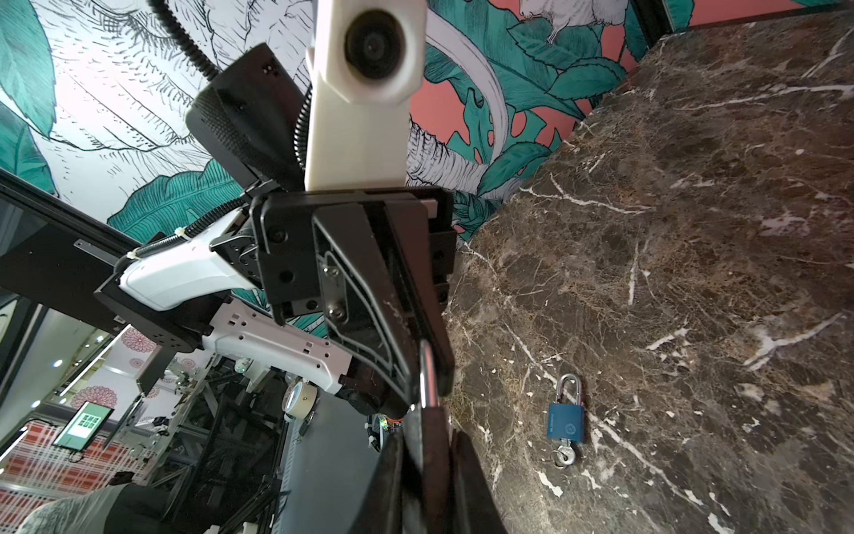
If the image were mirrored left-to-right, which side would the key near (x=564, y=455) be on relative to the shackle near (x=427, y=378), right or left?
Left.

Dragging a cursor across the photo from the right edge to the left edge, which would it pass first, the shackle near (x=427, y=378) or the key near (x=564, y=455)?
The key.

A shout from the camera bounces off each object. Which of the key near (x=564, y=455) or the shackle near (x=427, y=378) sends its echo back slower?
The key.

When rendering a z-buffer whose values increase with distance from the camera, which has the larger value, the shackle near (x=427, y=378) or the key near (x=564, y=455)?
The key.

